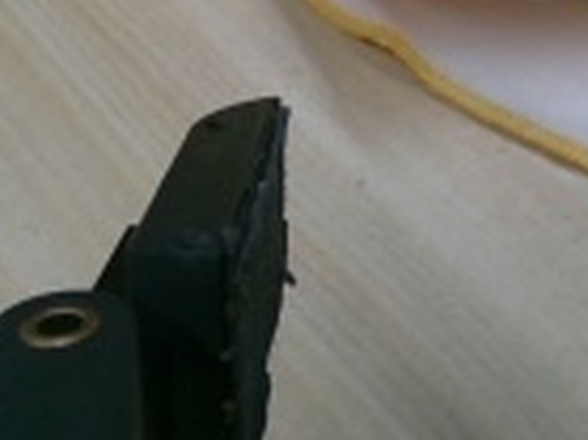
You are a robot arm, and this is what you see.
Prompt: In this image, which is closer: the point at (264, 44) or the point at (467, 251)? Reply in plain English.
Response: Of the two, the point at (264, 44) and the point at (467, 251), the one nearest the camera is the point at (467, 251).

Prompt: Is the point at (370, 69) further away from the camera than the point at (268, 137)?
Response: yes

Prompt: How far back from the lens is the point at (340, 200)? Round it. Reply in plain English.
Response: The estimated depth of the point at (340, 200) from the camera is 16 centimetres.

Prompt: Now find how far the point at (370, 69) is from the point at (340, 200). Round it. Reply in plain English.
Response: In the real scene, the point at (340, 200) and the point at (370, 69) are separated by 3 centimetres, point to point.

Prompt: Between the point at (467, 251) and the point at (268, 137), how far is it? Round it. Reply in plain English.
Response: The point at (467, 251) lies at a distance from the point at (268, 137) of about 8 centimetres.

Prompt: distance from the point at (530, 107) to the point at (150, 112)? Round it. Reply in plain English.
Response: A string stretched from the point at (530, 107) to the point at (150, 112) would measure 7 centimetres.

